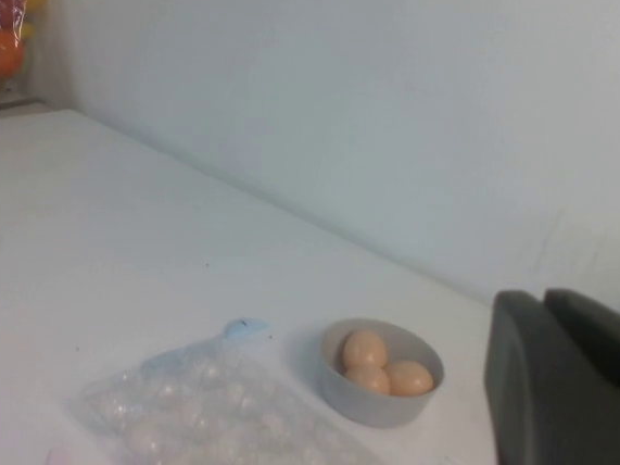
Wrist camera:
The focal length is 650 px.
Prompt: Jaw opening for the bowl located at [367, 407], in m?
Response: 0.12 m.

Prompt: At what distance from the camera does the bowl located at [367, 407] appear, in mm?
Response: 585 mm.

